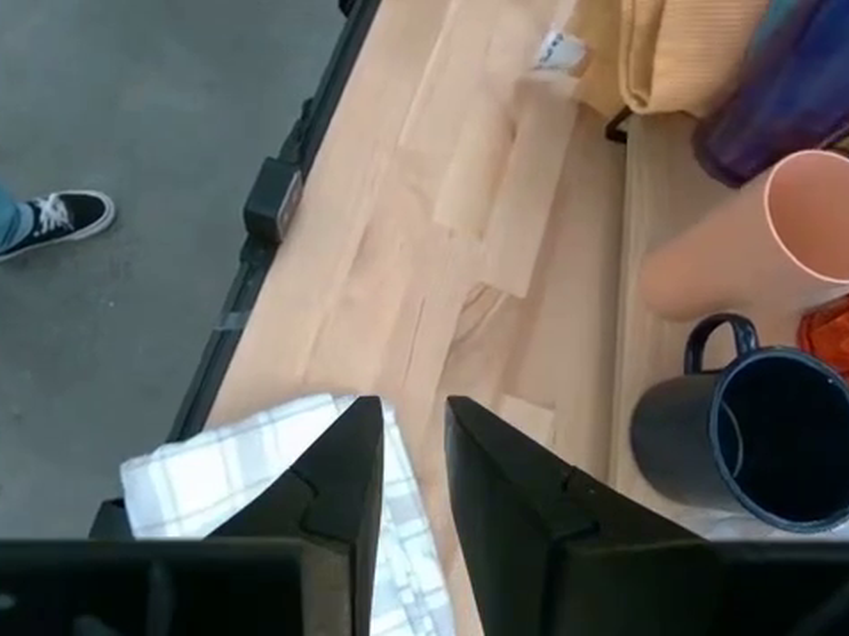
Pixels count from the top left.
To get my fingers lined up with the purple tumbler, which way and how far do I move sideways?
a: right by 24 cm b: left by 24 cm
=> a
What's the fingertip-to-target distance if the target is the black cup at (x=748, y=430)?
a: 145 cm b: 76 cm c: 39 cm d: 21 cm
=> c
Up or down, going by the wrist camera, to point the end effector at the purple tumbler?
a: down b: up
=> b
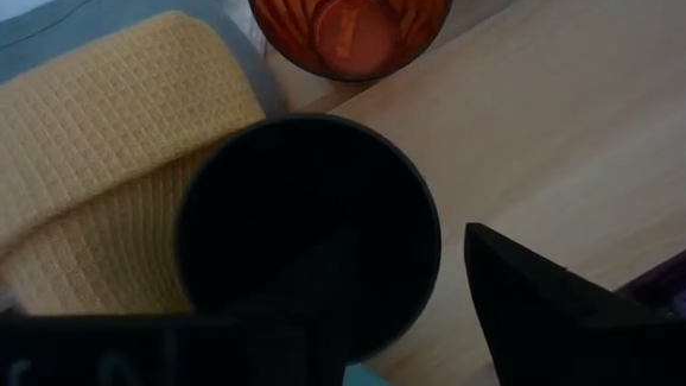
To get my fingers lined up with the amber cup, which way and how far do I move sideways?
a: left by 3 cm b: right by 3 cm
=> a
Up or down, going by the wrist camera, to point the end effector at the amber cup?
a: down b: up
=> b
